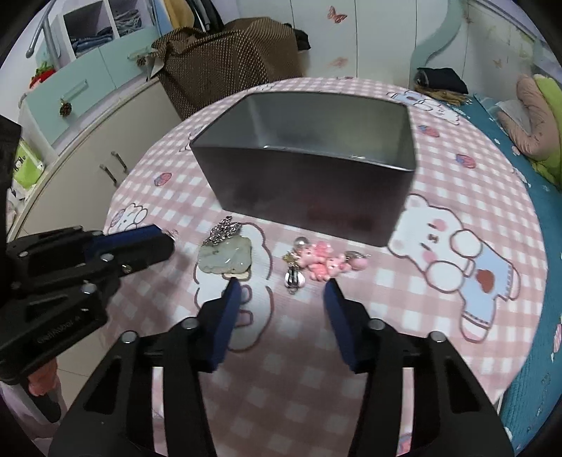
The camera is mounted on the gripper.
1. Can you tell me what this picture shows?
A black gripper reaches over a pink and white checked cloth with cartoon prints, where a pale green pendant and some pink beaded jewelry lie in front of a dark open bin.
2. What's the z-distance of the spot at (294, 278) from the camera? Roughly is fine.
5 inches.
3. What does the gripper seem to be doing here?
It seems to be reaching for the small jewelry pieces lying on the table, perhaps to pick one up.
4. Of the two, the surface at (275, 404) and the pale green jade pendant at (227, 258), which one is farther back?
The pale green jade pendant at (227, 258).
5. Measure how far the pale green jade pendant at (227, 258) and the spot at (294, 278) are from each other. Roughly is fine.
2 inches.
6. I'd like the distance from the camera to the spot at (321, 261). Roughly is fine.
5 inches.
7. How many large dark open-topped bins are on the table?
There is one large dark bin on the table.
